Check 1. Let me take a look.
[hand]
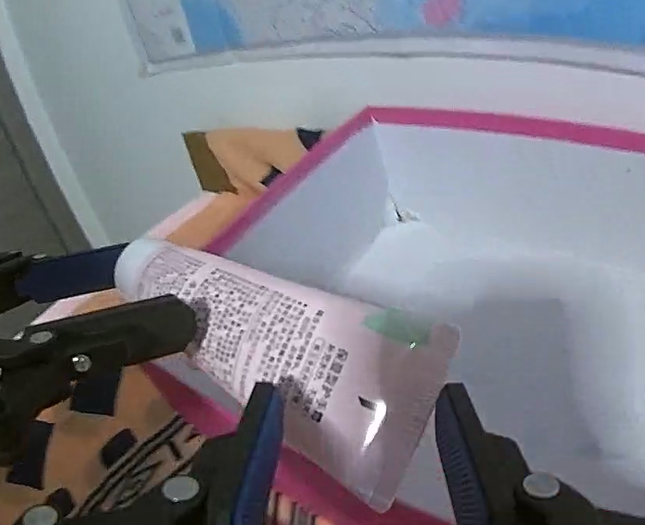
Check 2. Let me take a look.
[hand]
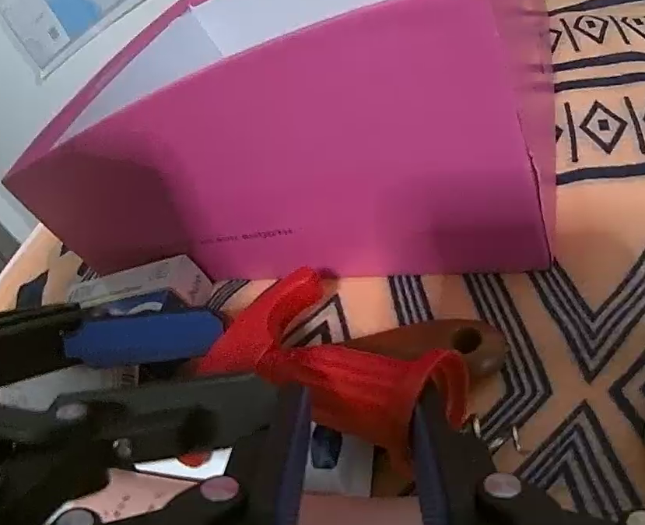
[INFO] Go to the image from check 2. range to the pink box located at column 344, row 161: 14.8 cm
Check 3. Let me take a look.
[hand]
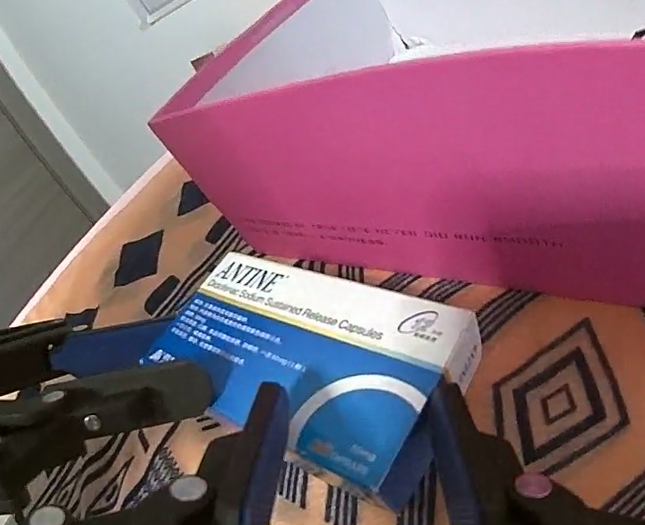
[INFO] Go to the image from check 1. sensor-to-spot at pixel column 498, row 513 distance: 6.9 cm
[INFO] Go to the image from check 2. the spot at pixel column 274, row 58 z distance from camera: 12.4 cm
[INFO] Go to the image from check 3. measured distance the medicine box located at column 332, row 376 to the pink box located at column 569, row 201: 8.9 cm
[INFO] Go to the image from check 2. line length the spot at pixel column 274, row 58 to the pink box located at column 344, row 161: 4.0 cm
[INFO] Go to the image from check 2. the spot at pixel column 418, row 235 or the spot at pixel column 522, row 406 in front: The spot at pixel column 522, row 406
